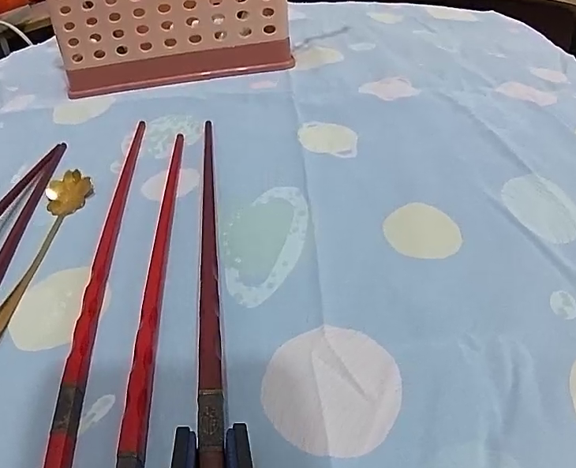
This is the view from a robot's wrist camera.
depth of point [404, 257] (inches): 7.7
depth of point [512, 215] (inches): 8.4
depth of point [461, 234] (inches): 8.1
depth of point [194, 267] (inches): 7.8
depth of point [50, 157] (inches): 11.2
depth of point [306, 31] (inches): 17.8
point [563, 302] depth (from camera) (inches): 6.8
dist point [194, 267] to point [404, 257] (inches): 3.4
